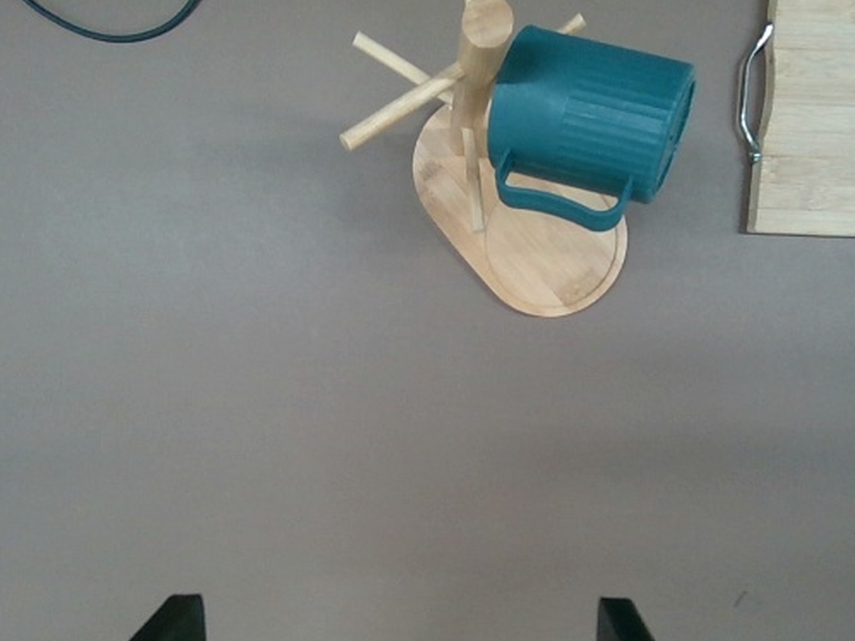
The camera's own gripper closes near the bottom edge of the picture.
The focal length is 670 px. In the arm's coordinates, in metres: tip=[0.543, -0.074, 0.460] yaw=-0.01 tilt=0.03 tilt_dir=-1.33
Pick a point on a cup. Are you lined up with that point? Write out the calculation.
Cup: pixel (586, 113)
Where the gripper would land: (427, 393)
Offset right in the picture ≈ 0.092 m
Offset up in the picture ≈ 0.180 m
Picture right, in the arm's axes = (cos(yaw), sin(yaw)) = (cos(-0.01), sin(-0.01)) = (1.000, -0.010)
Picture up, in the arm's axes = (-sin(yaw), cos(yaw)) = (0.010, 1.000)
Move = offset right × picture right + offset up × picture up = 0.092 × (1.000, -0.010) + 0.180 × (0.010, 1.000) = (0.094, 0.179) m
Target = tip + move = (0.543, -0.074) + (0.094, 0.179) = (0.637, 0.105) m
Distance to move = √(0.094² + 0.179²) = 0.202 m
Lined up (within 0.02 m)? 0.202 ≥ 0.02, so no
